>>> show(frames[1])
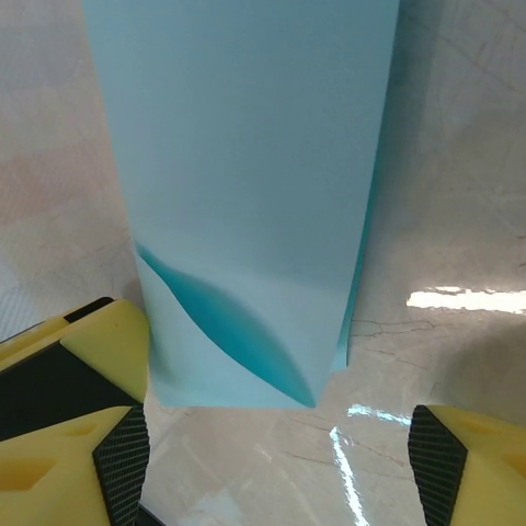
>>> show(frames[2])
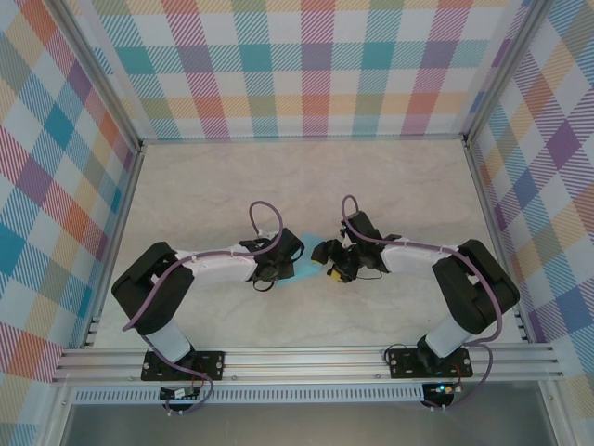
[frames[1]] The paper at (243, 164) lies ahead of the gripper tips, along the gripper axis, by 36 mm.
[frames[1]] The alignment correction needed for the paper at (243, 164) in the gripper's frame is 8 mm to the left and 48 mm up.
